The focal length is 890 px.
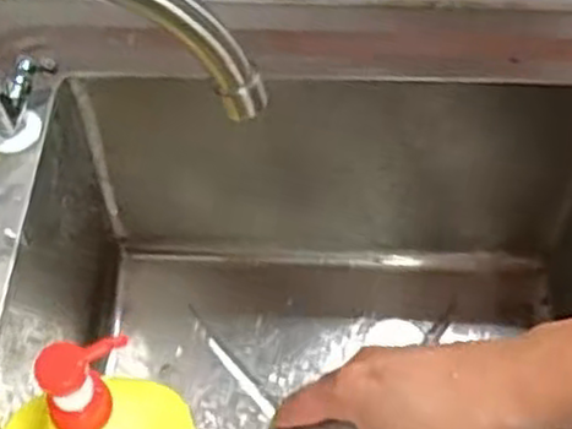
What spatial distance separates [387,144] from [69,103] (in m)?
0.293

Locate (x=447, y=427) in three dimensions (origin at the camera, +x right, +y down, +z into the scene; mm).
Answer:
(76, 100, 430)

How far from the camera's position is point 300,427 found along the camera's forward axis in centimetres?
47.6

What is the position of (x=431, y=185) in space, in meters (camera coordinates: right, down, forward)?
(0.145, -0.029, 0.889)

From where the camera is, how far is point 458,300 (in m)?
0.917

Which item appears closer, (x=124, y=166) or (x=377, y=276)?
(x=124, y=166)

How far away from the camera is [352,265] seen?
35.94 inches

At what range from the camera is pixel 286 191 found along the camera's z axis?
2.857ft

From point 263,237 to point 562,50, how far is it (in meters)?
0.354

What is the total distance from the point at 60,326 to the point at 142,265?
0.169 m

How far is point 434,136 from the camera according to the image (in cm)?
82.9

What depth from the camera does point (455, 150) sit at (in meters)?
0.852

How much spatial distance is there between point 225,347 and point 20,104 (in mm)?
321

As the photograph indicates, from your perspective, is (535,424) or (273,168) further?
(273,168)

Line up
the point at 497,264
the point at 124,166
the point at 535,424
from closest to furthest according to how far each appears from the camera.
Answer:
1. the point at 535,424
2. the point at 124,166
3. the point at 497,264

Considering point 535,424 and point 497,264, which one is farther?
point 497,264

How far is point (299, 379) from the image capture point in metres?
0.847

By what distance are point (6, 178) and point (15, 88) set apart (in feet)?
0.219

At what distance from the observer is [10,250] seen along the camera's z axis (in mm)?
618

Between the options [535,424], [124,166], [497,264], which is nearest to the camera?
[535,424]

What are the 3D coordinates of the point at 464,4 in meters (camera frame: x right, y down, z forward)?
(0.148, -0.174, 0.729)

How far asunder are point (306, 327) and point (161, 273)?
0.162 meters

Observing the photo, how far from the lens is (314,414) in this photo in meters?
0.471
